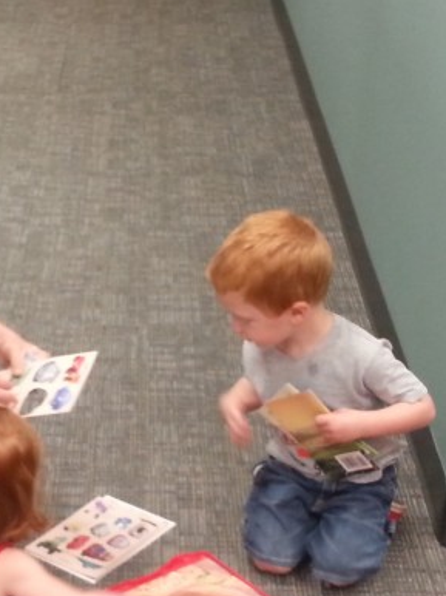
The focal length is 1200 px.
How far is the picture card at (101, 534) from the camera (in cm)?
210.9
